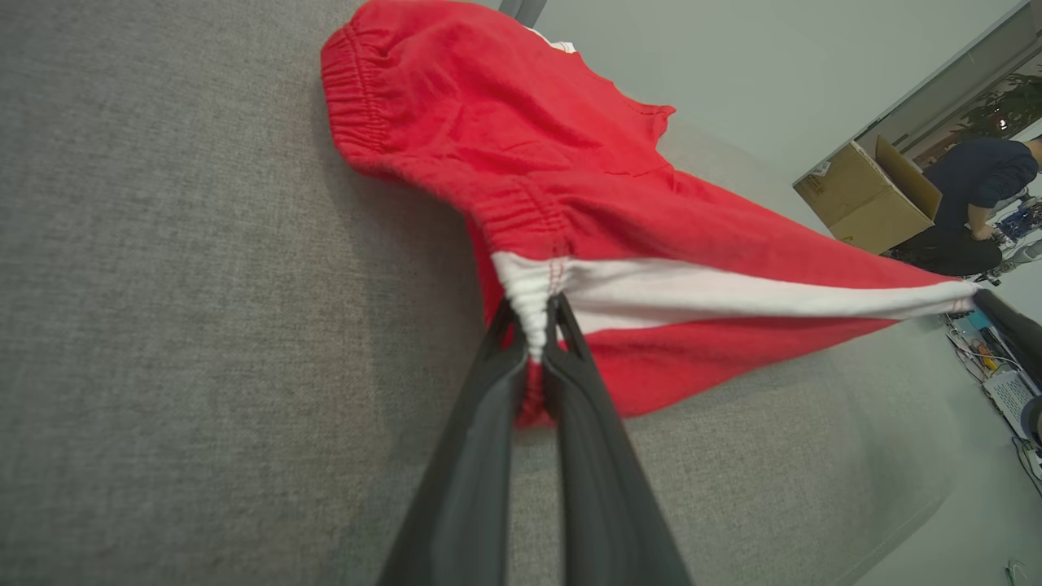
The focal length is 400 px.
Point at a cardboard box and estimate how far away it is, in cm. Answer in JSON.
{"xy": [868, 194], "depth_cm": 91.2}
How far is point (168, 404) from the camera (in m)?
0.091
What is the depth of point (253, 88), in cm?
14.7
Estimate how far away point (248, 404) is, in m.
0.099
